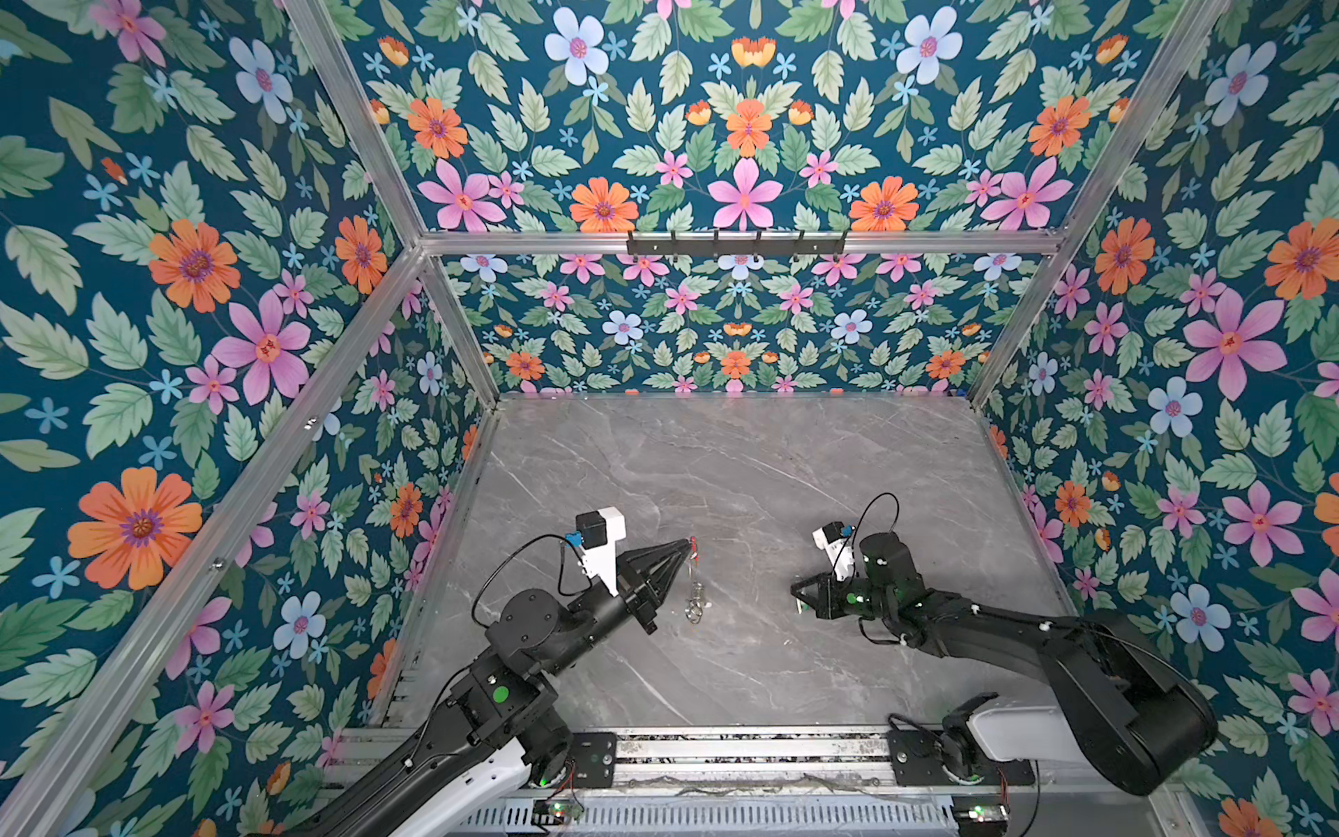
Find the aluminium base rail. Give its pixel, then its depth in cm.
(669, 782), 73.7 cm
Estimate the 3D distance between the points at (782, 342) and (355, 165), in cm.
82.9
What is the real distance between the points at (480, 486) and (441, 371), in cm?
25.6
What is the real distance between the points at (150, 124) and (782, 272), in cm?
87.5
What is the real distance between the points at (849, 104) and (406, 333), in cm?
85.5
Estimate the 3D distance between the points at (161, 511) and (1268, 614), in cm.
127.5
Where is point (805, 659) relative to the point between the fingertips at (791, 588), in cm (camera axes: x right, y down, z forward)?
1.8, 11.2, -2.4
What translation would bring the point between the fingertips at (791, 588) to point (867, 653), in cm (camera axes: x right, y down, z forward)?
12.5, 10.4, -1.9
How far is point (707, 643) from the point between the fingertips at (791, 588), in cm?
17.2
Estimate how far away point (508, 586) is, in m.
0.934
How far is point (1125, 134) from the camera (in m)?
0.800
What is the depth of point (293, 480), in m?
0.707
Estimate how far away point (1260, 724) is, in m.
0.638
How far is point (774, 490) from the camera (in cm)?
107.3
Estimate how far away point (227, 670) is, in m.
0.604
